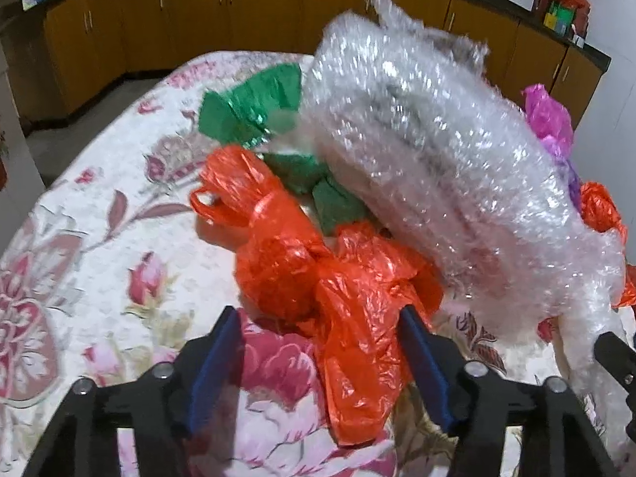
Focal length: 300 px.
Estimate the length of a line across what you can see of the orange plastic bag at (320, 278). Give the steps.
Real span ≈ 6.4 cm
Opposite edges: (266, 313), (385, 237)
Span in the image = √((385 - 266)² + (313 - 237)²) = 141 px
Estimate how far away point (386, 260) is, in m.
0.125
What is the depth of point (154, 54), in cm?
133.0
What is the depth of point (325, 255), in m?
0.124
